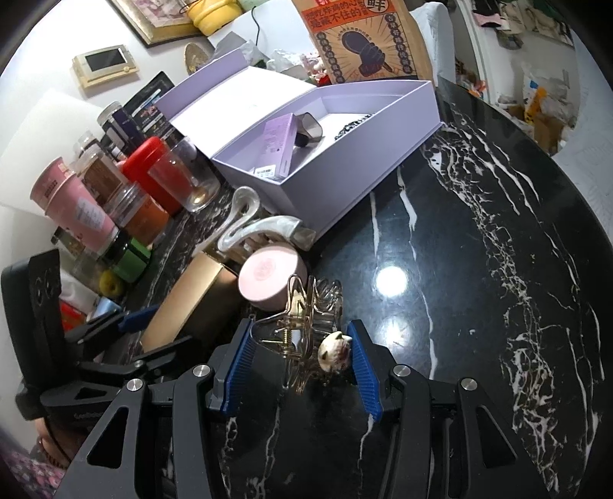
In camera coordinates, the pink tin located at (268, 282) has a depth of 15.6 cm.
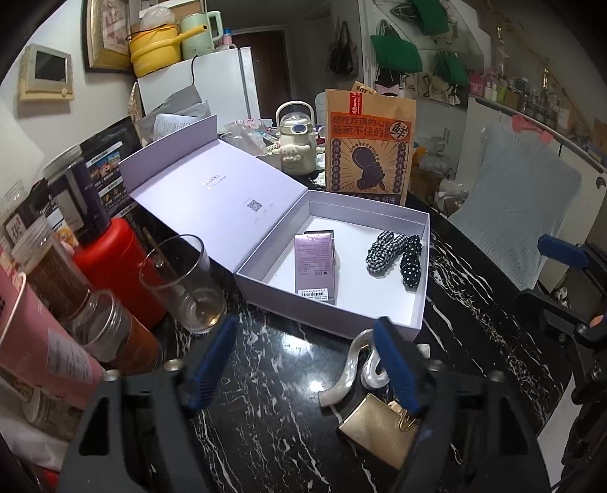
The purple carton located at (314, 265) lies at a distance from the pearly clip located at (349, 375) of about 14.7 cm.
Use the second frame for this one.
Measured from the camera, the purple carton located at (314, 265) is 30.3 cm away.
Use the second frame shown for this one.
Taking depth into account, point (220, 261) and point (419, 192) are 188.6 cm apart.
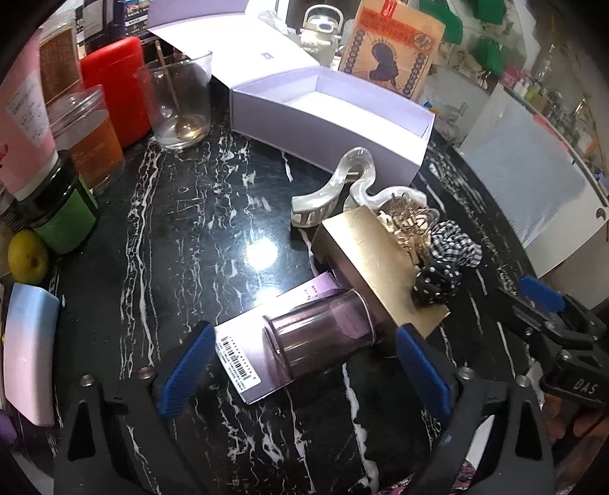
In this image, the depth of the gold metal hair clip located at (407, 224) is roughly 16.1 cm.
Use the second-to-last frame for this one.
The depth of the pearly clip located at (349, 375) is 20.2 cm.
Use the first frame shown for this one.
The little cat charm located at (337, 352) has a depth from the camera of 10.0 cm.
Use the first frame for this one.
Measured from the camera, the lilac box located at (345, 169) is 17.2 cm away.
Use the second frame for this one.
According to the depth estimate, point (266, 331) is 28.1 cm from the camera.
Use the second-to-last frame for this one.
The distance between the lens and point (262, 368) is 24.5 cm.
